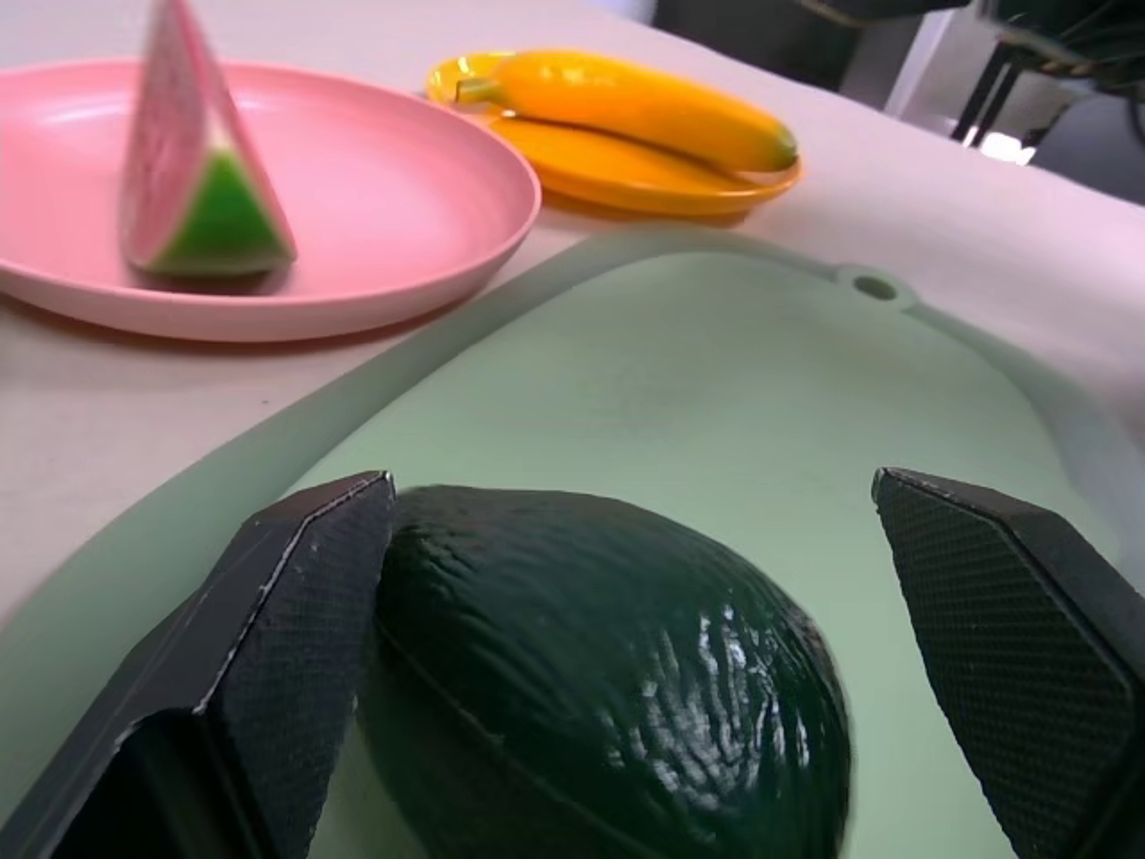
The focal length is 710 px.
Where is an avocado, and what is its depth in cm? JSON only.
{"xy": [609, 688], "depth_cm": 7.2}
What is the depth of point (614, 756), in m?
0.068
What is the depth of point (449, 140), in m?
0.303
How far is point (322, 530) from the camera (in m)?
0.077
